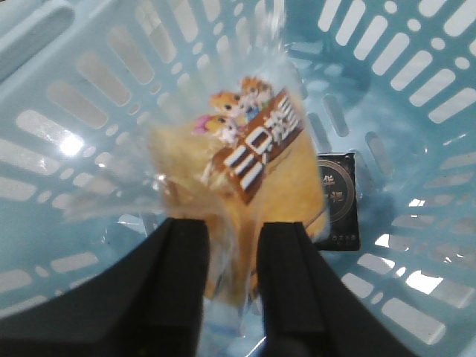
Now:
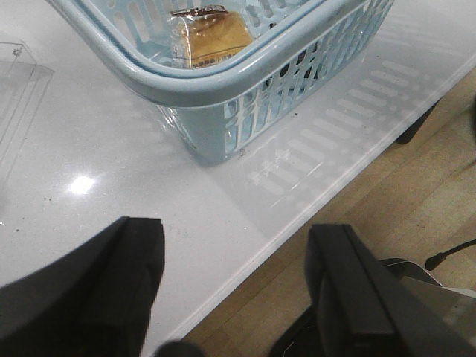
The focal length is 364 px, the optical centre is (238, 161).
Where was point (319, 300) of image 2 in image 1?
on the gripper
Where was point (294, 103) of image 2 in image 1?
hidden
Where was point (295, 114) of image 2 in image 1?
hidden
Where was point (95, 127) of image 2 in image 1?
hidden
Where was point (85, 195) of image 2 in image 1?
out of view
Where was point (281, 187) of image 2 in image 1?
out of view
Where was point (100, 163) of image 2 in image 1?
out of view
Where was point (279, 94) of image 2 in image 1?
hidden
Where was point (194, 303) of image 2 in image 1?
out of view
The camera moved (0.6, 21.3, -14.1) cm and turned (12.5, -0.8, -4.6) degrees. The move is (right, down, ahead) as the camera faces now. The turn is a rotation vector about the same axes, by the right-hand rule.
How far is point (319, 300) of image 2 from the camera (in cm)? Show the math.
Same point in image 1: it moves with the camera, so can't triangulate
Depth by eye ≈ 9.6 cm
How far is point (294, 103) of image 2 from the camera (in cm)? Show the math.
Same point in image 1: hidden, so can't triangulate
Depth by eye ≈ 39.7 cm
